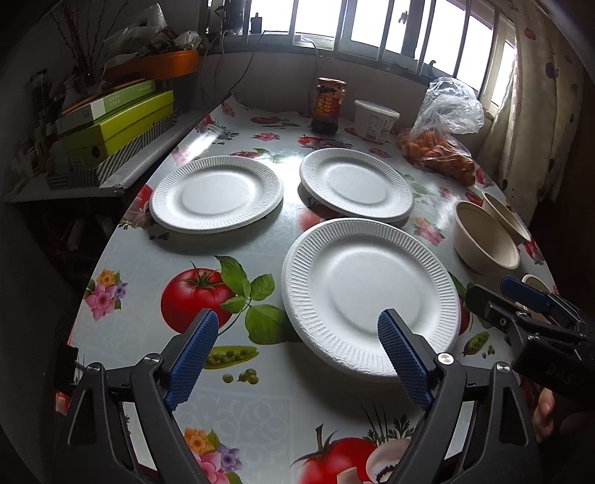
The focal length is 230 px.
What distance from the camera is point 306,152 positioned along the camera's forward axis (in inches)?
15.44

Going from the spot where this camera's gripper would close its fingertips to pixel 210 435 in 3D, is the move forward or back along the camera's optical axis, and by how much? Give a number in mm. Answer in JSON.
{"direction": "back", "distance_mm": 22}

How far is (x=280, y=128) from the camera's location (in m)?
0.482

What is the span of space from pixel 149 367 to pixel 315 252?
0.173 m

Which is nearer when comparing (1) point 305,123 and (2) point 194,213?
(2) point 194,213

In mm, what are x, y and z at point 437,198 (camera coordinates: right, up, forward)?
(259, 94, 353)

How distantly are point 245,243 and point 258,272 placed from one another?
0.039m

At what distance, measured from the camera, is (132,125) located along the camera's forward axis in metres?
0.324

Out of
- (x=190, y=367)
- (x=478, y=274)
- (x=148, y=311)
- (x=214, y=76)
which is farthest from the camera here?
(x=214, y=76)

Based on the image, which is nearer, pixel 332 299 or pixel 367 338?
pixel 367 338

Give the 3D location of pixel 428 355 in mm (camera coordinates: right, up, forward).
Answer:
(50, -40, 69)

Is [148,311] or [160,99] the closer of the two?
[148,311]

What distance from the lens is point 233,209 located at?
261mm

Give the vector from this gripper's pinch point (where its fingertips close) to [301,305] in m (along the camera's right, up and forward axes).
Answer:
(0.005, -0.008, 0.041)

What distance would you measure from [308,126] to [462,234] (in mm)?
443

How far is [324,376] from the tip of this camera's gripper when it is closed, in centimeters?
6.5

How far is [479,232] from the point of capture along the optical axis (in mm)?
273

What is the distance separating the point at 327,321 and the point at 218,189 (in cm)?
21.9

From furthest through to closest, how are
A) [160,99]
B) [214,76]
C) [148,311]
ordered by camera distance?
[214,76], [160,99], [148,311]

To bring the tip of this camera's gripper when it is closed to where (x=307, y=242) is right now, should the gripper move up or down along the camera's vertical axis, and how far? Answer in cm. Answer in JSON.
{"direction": "up", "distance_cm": 4.2}

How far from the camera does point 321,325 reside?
6.47 inches

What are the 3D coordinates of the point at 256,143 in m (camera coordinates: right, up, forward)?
(-0.075, 0.205, 0.402)

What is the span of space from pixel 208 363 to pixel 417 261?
0.224m

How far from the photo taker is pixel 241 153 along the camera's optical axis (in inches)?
14.38

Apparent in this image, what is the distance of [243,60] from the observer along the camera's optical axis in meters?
0.503

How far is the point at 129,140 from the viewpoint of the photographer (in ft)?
1.089

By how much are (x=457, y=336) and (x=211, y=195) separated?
0.315m
